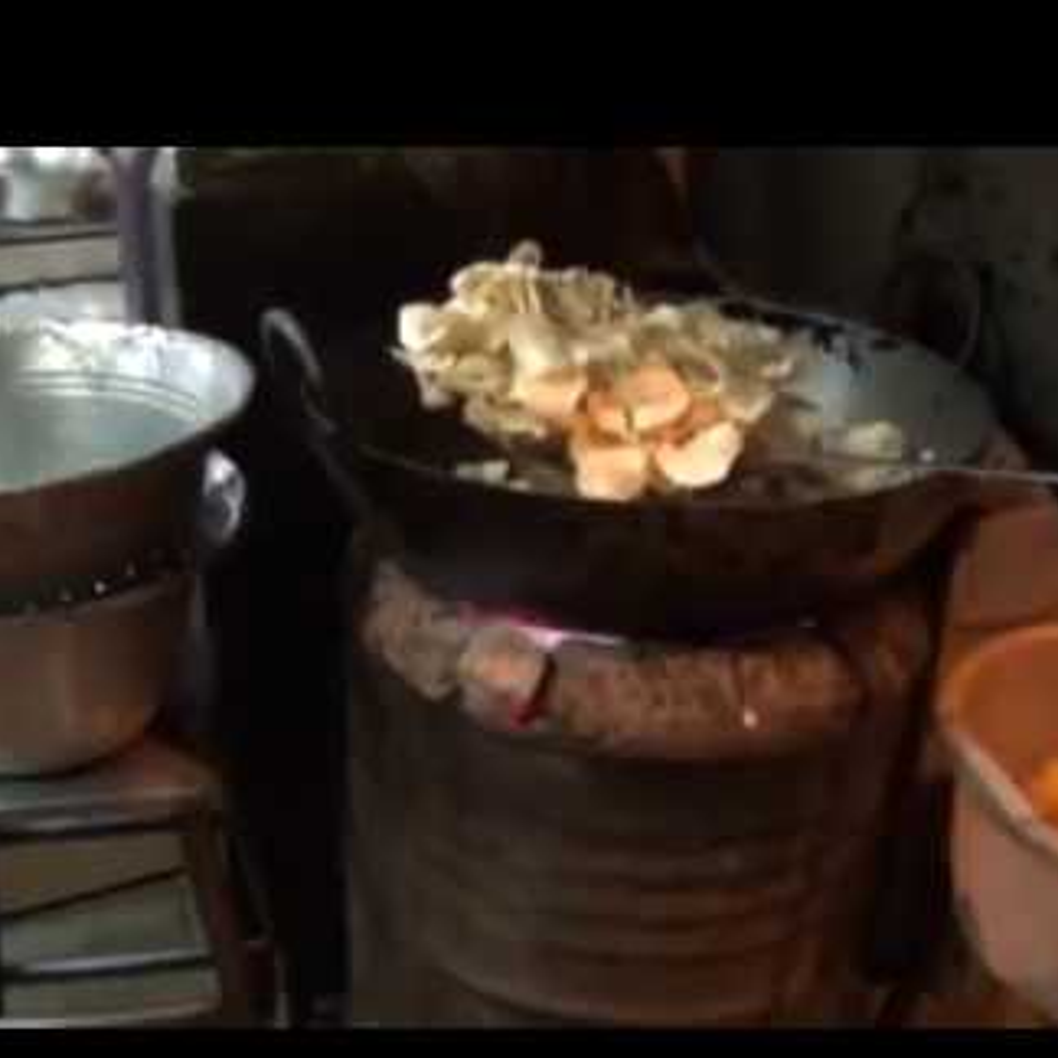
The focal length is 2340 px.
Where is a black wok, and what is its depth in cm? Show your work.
Position in the image: (631, 537)
Endpoints: (337, 484), (958, 504)
Size in pixels = sqrt((958 - 337)^2 + (504 - 484)^2) = 621 px
Real size ≈ 58.0 cm
Distance = focal length * real size / size in pixels = 2340 * 58.0 / 621 = 218.6 cm
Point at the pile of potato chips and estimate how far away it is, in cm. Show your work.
Position in the image: (609, 377)
Endpoints: (400, 331), (902, 442)
Size in pixels = sqrt((902 - 400)^2 + (442 - 331)^2) = 514 px
Real size ≈ 49.3 cm
Distance = focal length * real size / size in pixels = 2340 * 49.3 / 514 = 224.4 cm
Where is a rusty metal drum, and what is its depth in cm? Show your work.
Position in the image: (625, 817)
Endpoints: (351, 844), (886, 798)
Size in pixels = sqrt((886 - 351)^2 + (844 - 798)^2) = 537 px
Real size ≈ 52.4 cm
Distance = focal length * real size / size in pixels = 2340 * 52.4 / 537 = 228.3 cm
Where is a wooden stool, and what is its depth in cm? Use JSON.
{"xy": [60, 821], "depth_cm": 233.2}
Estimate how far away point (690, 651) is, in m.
2.19
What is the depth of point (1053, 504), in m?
2.48
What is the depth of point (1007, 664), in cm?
242.0
